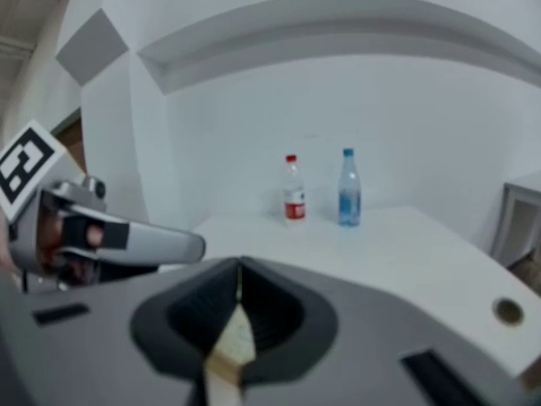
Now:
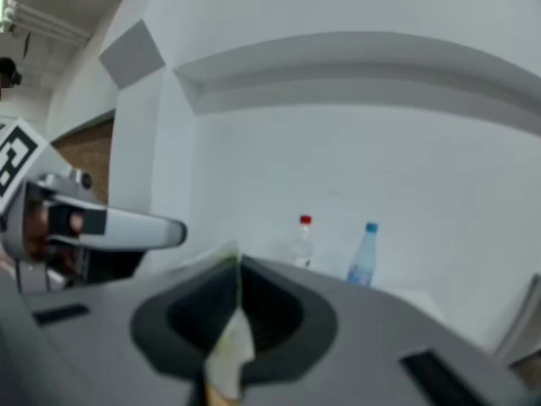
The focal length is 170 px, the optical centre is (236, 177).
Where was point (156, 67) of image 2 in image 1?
[120, 53]
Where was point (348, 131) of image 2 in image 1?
[310, 81]
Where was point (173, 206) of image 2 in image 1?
[160, 182]
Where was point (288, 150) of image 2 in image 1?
[260, 107]
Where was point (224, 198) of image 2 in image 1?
[210, 165]
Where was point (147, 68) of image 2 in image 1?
[110, 56]
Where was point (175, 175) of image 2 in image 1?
[158, 154]
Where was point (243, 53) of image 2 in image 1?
[205, 26]
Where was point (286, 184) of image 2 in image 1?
[266, 137]
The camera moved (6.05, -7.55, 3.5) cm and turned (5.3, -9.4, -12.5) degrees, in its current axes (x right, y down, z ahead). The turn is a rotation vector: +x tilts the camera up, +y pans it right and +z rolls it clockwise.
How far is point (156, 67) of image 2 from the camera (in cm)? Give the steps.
Match in image 1: (120, 53)
Lens distortion: too large to triangulate
Depth by eye ≈ 57.4 cm
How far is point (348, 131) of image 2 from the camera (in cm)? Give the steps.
Match in image 1: (310, 81)
Lens distortion: too large to triangulate
Depth by eye ≈ 45.6 cm
